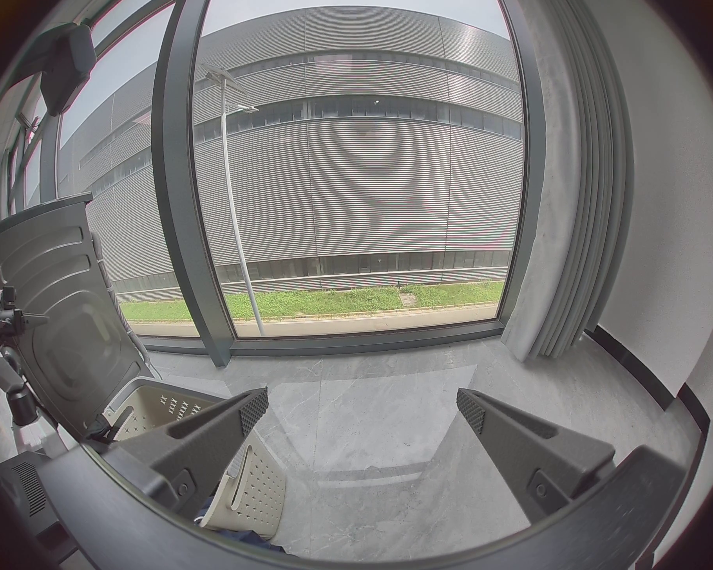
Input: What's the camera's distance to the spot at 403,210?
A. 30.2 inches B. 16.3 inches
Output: A. 30.2 inches
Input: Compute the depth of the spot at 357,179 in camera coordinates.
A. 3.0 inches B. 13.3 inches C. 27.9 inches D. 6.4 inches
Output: C. 27.9 inches
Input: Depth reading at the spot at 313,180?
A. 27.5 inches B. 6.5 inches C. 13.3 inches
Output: A. 27.5 inches
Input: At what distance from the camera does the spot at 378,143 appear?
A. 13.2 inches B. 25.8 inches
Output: B. 25.8 inches
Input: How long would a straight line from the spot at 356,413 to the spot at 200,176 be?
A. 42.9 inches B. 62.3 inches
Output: A. 42.9 inches
